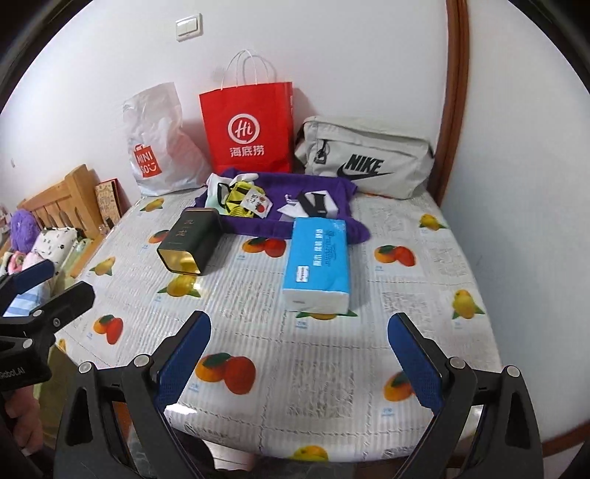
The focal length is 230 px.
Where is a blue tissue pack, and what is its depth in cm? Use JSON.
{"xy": [316, 285], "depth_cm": 28.7}
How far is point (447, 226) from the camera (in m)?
0.470
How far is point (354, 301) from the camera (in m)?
0.331
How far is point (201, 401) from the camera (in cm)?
21.9
